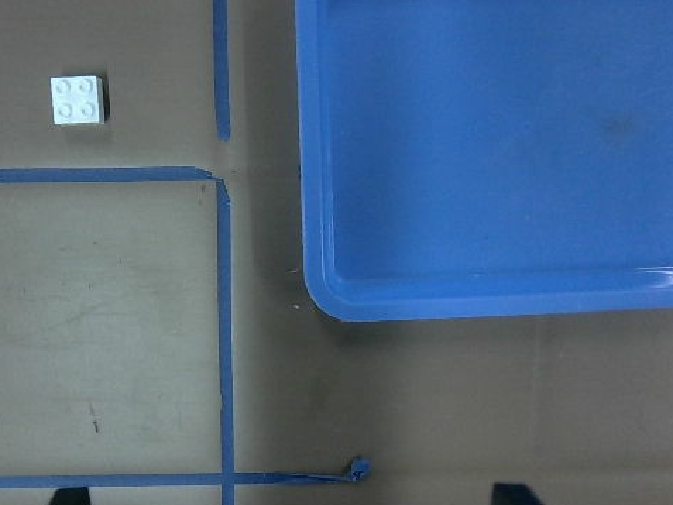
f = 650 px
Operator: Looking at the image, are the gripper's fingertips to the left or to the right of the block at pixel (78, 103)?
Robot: right
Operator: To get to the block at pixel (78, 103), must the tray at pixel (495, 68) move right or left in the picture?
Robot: left
